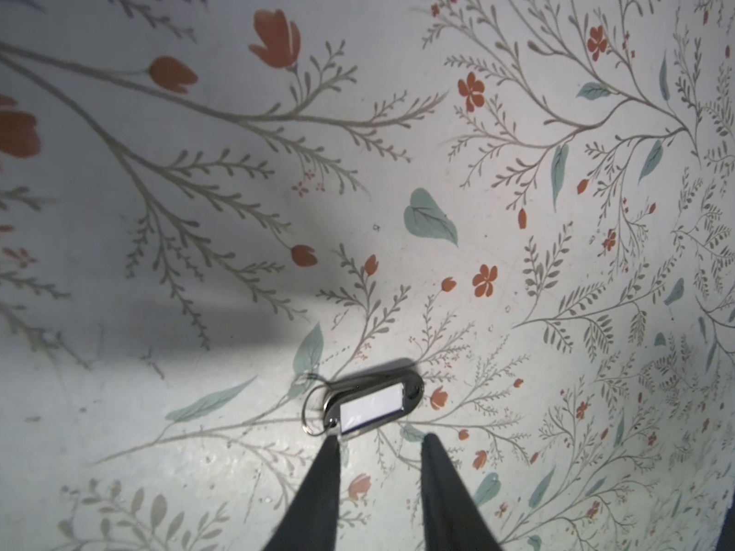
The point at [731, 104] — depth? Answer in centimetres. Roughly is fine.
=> Depth: 23 cm.
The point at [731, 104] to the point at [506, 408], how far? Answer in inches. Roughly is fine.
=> They're about 11 in apart.
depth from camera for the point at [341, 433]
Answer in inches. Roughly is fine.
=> Maybe 5 in.
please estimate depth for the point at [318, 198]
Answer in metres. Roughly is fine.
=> Roughly 0.11 m from the viewpoint.
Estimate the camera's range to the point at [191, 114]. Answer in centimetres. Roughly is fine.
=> Around 9 cm.
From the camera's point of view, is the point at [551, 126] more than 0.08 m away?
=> Yes.
